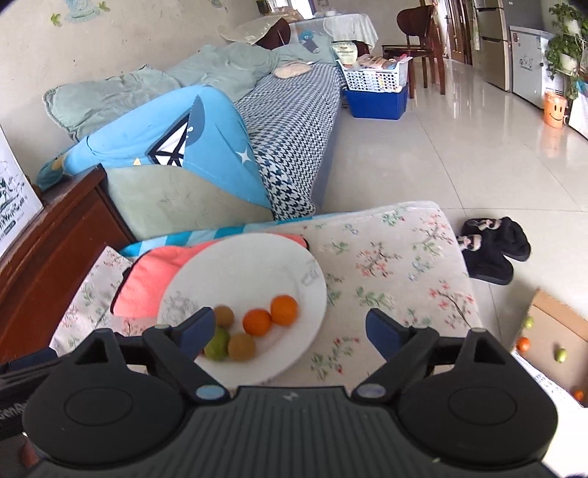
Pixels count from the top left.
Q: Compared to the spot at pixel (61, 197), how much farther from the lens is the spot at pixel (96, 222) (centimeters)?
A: 7.6 centimeters.
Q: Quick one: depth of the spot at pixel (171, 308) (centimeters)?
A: 31.1 centimeters.
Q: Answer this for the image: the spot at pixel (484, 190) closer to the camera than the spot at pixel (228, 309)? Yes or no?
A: No.
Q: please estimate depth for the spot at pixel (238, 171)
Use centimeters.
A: 39.2 centimeters.
